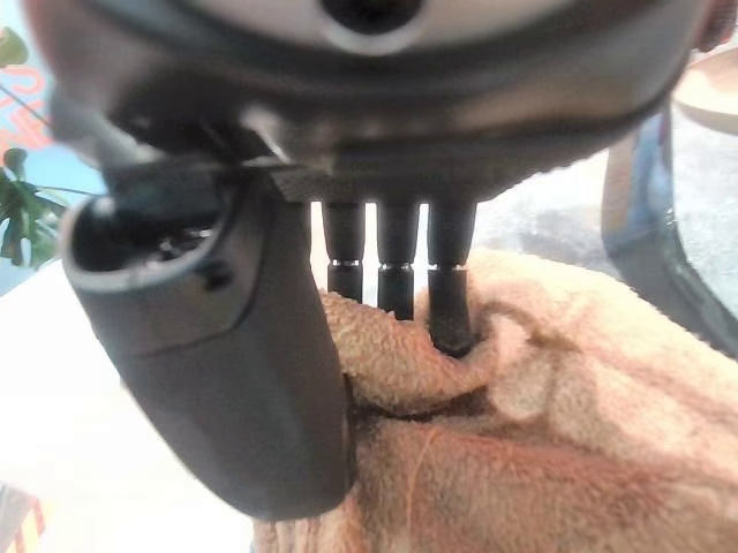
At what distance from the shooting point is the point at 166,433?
6.4cm

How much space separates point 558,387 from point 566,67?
0.066 meters

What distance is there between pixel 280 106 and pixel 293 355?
0.132 ft

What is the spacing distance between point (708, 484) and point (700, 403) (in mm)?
16

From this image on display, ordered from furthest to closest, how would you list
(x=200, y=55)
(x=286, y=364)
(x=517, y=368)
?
(x=517, y=368), (x=286, y=364), (x=200, y=55)

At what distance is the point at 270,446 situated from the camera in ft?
0.224

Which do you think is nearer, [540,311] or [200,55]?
[200,55]

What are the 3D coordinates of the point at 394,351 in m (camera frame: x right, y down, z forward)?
(0.006, 0.015, 0.082)

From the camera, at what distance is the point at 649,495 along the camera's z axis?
0.068m

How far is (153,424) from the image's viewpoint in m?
0.063

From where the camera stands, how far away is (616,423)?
0.075m

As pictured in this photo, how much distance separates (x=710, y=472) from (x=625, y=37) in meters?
0.079

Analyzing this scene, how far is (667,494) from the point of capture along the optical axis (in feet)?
0.221

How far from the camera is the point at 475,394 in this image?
0.282ft

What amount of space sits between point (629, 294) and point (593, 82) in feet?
0.212

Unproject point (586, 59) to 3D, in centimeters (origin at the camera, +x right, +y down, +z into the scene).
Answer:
(2.7, -2.9, 4.4)

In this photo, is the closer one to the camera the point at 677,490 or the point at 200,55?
the point at 200,55

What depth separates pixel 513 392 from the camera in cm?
8.4

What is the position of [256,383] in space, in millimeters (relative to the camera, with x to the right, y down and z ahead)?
(-19, 17, 60)

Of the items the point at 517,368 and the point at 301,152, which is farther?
the point at 517,368

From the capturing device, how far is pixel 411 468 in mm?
78

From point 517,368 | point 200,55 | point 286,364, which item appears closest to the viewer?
point 200,55
